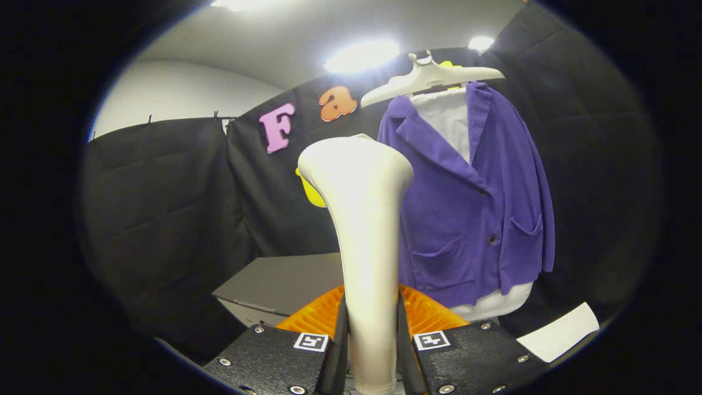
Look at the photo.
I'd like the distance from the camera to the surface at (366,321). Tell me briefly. The surface at (366,321) is at a depth of 9.5 cm.
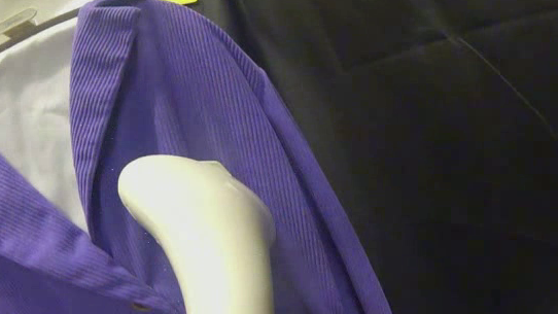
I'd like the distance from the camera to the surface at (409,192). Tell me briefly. The surface at (409,192) is at a depth of 74.7 cm.
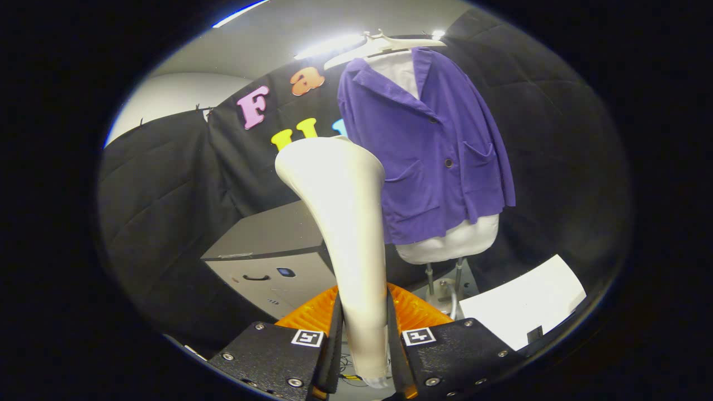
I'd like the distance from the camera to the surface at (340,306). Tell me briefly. The surface at (340,306) is at a depth of 10.1 cm.
